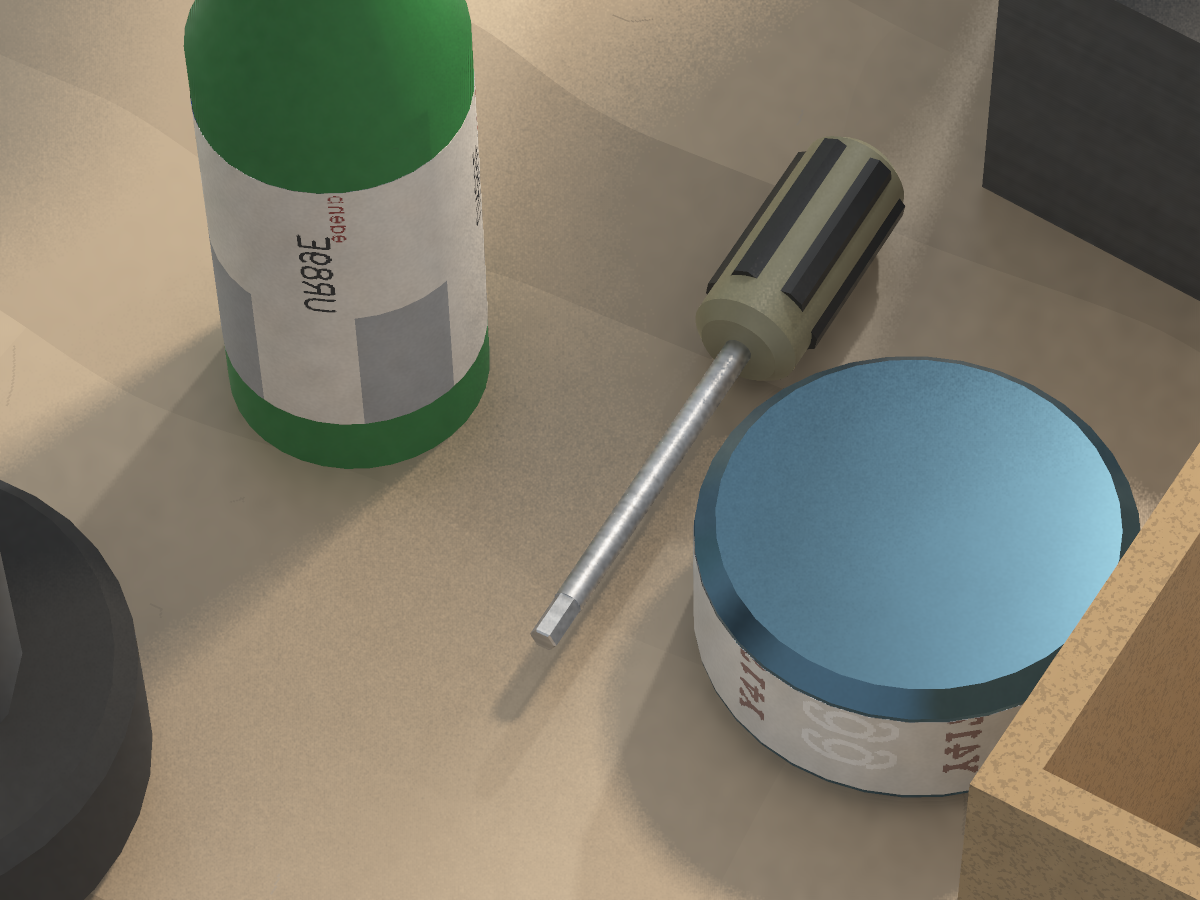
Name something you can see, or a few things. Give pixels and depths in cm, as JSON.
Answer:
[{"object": "can", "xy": [899, 565], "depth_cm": 80.1}]

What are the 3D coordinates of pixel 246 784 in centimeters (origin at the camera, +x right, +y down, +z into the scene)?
(-6.8, 6.4, 81.6)

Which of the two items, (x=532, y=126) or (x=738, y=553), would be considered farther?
(x=532, y=126)

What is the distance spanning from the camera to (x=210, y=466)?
0.861 meters

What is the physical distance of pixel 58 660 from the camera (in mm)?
791

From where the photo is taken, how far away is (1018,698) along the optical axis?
787 mm

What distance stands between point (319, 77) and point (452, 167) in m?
0.041

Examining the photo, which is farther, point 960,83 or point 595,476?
point 960,83

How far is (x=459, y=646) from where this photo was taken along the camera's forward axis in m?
0.834

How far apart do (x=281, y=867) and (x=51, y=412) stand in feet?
0.394

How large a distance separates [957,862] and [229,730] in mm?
142

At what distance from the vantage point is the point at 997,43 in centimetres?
86.6

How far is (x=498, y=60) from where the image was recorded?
3.037ft

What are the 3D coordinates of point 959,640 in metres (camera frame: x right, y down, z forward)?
(0.067, 0.035, 0.791)

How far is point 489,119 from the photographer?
91.6 centimetres

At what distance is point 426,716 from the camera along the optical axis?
0.824 metres

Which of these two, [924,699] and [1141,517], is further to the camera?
[1141,517]

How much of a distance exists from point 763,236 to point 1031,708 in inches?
8.08
